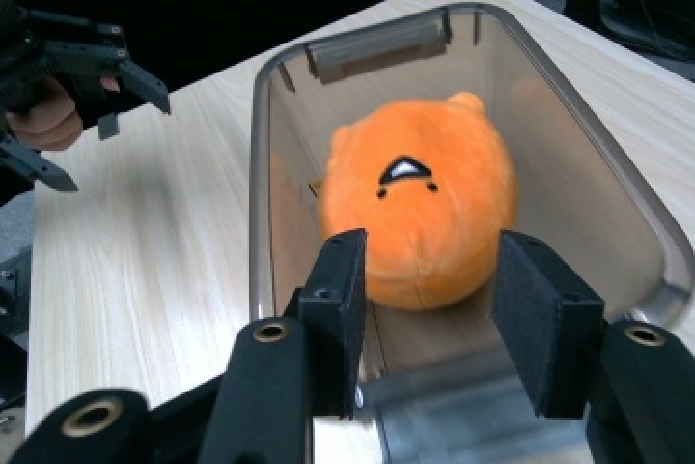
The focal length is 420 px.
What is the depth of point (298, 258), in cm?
20.7
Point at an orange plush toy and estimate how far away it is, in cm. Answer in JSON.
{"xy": [419, 184], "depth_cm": 21.5}
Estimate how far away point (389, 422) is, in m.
0.151
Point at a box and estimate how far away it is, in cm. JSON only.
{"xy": [460, 47], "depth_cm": 28.8}
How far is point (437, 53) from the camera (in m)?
0.292
